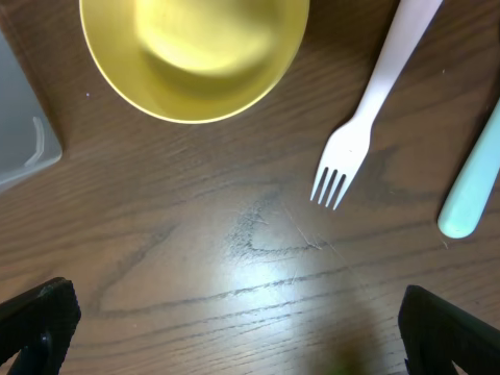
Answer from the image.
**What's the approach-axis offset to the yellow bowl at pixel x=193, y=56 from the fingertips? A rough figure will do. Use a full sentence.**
The fingertips would draw level with the yellow bowl at pixel x=193, y=56 after a forward move of 16 cm.

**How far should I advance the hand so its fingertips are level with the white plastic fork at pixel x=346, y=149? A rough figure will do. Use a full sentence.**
Projected onto the approach axis, the distance from the fingertips to the white plastic fork at pixel x=346, y=149 comes to 13 cm.

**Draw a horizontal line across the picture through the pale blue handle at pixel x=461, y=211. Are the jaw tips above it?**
No.

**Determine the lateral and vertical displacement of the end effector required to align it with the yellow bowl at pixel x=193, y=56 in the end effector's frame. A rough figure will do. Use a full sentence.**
To center the yellow bowl at pixel x=193, y=56 on the tool axis, the gripper moves 3 cm left and 6 cm up.

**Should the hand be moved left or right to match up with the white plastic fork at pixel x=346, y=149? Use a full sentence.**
The white plastic fork at pixel x=346, y=149 lies to the gripper's right.

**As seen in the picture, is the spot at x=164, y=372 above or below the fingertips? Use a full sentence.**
The spot at x=164, y=372 appears below the fingertips in the picture.

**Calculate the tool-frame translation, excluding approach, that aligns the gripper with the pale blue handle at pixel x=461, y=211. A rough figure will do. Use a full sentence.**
To center the pale blue handle at pixel x=461, y=211 on the tool axis, the gripper moves 14 cm right and 3 cm down.

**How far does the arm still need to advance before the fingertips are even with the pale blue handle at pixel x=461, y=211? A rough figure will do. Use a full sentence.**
To be level with the pale blue handle at pixel x=461, y=211, the gripper must still advance 11 cm.

